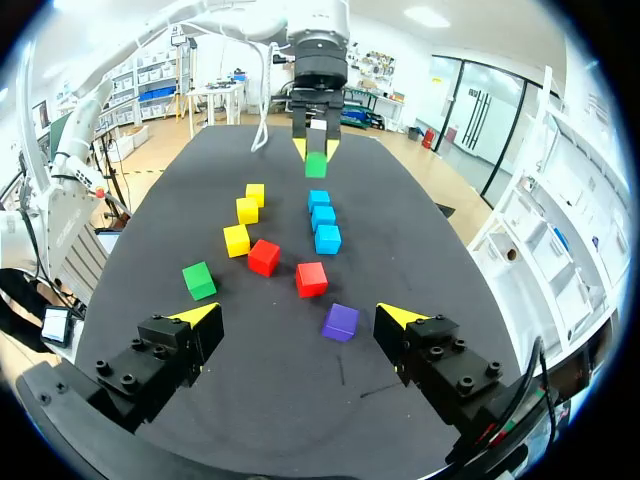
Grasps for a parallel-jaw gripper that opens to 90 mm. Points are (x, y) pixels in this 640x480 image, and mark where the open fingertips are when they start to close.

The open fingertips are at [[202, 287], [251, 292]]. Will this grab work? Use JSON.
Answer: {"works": false, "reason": "finger_hits_object"}

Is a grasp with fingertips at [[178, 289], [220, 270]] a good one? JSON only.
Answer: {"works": true}

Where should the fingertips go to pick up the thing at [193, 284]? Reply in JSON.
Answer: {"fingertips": [[183, 293], [220, 278]]}

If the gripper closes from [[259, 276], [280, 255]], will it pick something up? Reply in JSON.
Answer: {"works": true}

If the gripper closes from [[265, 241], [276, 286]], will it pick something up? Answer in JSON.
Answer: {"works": true}

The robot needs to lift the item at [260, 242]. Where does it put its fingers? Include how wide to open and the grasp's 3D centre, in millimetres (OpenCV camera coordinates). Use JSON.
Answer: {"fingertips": [[254, 285], [278, 244]], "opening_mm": 74, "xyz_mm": [-51, 39, 268]}

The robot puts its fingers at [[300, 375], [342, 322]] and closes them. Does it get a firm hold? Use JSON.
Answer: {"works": false, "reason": "finger_hits_object"}

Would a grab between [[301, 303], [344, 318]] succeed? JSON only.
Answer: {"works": false, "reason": "finger_hits_object"}

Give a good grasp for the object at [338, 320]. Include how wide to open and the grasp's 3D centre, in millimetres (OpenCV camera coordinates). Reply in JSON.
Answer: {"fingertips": [[315, 319], [358, 332]], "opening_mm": 52, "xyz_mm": [34, 104, 219]}

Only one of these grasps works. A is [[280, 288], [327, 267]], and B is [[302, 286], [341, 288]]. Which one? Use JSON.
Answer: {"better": "A", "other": "finger_hits_object"}

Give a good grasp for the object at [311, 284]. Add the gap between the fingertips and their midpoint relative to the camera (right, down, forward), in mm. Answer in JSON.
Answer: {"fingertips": [[288, 285], [328, 281]], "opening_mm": 51, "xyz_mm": [3, 62, 255]}

